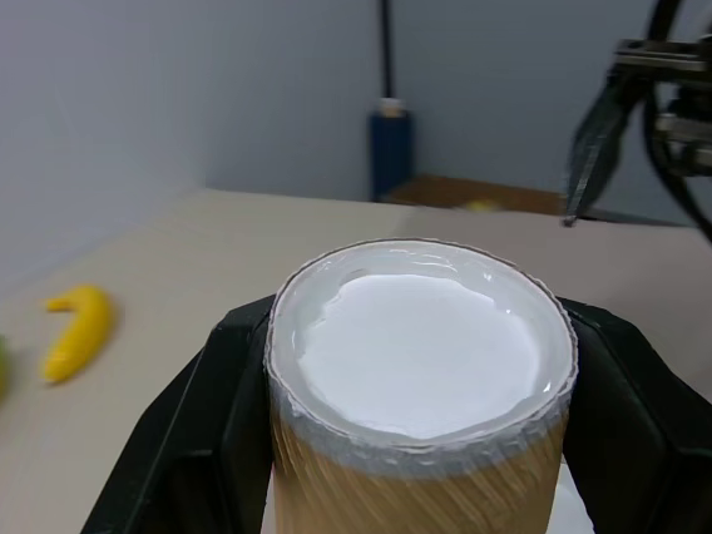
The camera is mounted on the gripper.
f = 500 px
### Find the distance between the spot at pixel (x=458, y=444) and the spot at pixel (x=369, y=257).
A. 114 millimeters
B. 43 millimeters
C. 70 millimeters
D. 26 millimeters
B

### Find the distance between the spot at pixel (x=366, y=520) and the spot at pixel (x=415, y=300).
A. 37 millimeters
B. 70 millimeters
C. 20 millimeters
A

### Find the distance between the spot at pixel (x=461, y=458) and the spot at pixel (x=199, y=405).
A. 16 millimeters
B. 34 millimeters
B

